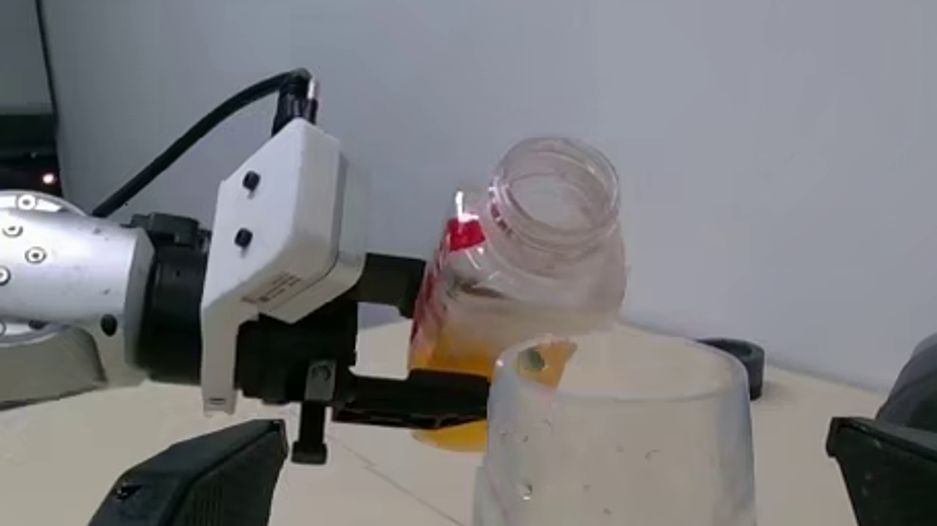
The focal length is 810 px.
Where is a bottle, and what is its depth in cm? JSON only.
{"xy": [525, 266], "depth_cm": 23.2}
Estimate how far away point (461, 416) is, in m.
0.274
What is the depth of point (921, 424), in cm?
49.3
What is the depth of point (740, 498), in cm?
19.1
